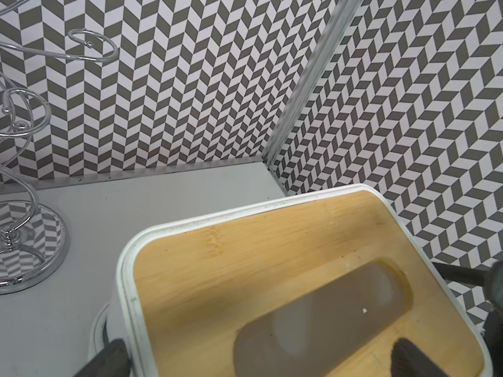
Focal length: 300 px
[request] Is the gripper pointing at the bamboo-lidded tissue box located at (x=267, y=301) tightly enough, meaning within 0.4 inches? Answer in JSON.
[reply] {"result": false}
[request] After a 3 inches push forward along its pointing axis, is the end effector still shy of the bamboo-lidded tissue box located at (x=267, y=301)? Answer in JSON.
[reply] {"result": false}
